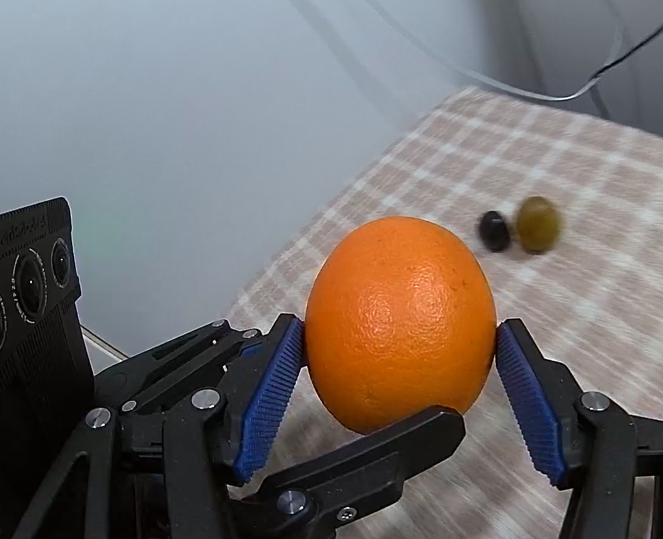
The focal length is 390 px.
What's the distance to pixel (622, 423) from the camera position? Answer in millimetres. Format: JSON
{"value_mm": 59}
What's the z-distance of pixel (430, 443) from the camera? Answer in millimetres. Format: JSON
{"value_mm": 92}
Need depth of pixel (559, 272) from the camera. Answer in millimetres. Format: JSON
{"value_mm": 207}
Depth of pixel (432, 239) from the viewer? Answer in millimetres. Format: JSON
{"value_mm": 114}
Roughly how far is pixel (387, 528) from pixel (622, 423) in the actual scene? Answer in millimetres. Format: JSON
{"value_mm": 164}
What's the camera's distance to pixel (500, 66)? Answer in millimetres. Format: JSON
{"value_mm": 415}
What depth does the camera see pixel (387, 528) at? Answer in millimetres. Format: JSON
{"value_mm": 177}
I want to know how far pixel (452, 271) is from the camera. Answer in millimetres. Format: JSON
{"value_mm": 107}
